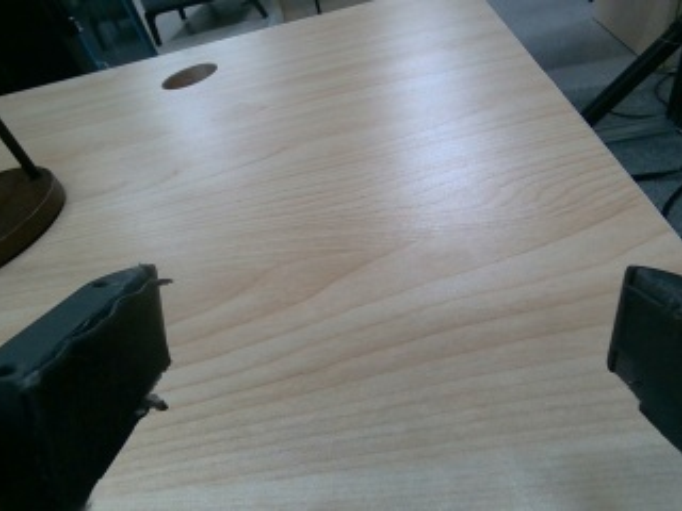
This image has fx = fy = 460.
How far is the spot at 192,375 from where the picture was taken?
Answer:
158 mm
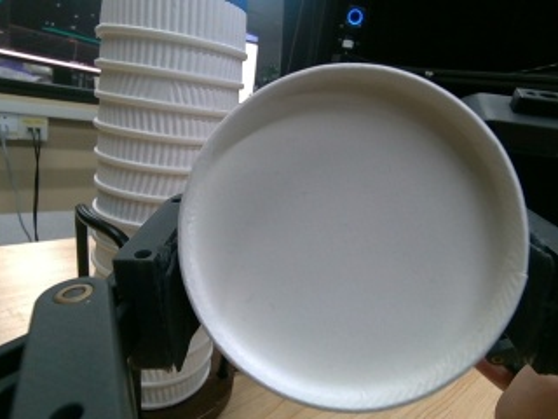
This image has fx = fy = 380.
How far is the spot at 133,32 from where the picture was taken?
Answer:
177 mm
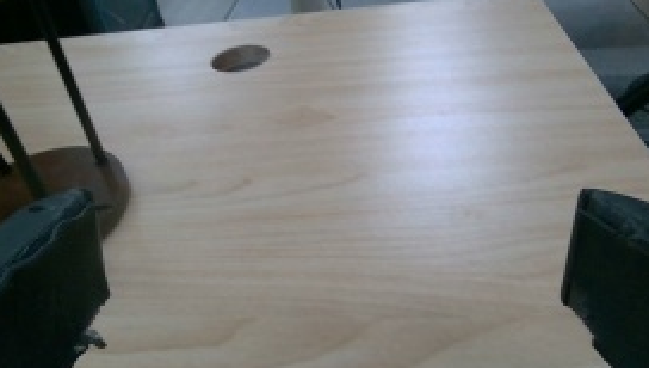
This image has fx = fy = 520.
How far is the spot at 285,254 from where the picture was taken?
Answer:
251 mm
